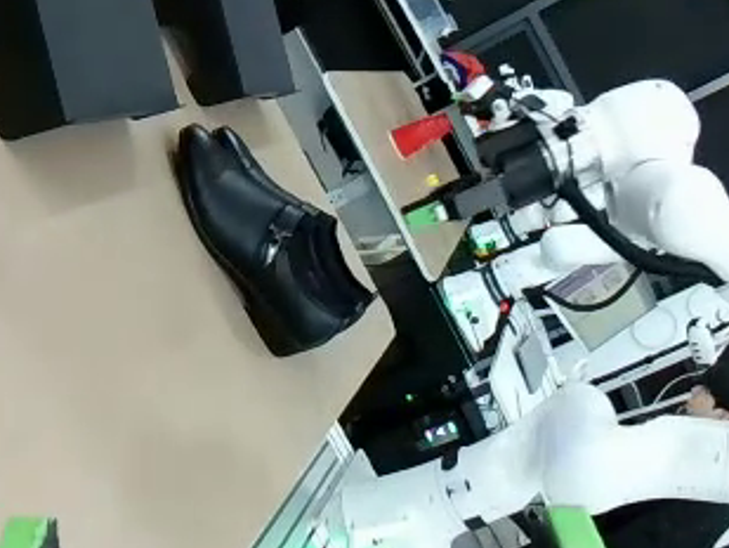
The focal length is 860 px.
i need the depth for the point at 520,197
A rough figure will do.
The camera is 36 inches from the point at 520,197.
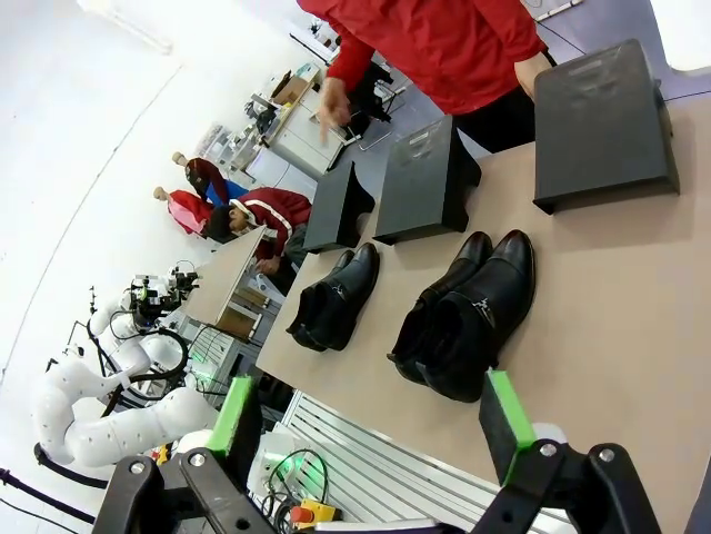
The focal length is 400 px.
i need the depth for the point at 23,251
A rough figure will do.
The camera is 140 inches from the point at 23,251.
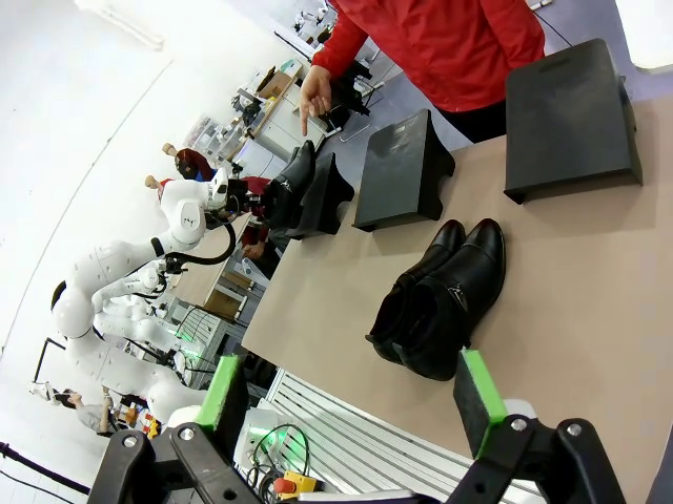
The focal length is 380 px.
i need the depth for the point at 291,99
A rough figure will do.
The camera is 175 inches from the point at 291,99.
